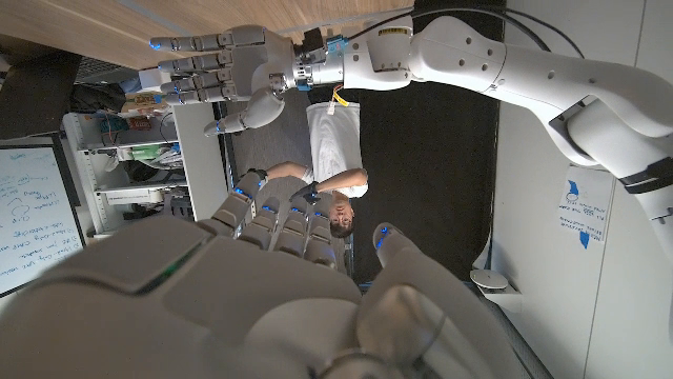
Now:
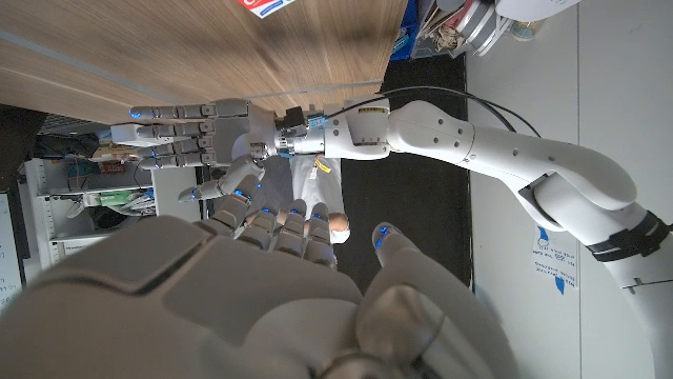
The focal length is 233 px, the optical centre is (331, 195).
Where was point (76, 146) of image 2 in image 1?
[105, 100]
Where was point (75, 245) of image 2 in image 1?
[116, 196]
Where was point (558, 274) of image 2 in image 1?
[584, 228]
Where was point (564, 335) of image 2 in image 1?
[580, 287]
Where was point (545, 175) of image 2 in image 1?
[581, 103]
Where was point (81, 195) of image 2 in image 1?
[115, 149]
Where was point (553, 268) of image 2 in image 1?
[579, 223]
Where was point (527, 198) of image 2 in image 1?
[558, 130]
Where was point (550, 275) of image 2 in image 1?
[575, 230]
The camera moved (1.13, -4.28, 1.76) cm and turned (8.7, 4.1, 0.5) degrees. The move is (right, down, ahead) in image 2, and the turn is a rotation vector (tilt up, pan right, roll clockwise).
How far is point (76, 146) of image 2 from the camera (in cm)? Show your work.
Same point in image 1: (105, 100)
Lens distortion: small, but non-square pixels can throw off triangulation
Depth by eye: about 122.7 cm
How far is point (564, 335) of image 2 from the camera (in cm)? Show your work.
Same point in image 1: (580, 287)
Lens distortion: small, but non-square pixels can throw off triangulation
Depth by eye: about 102.9 cm
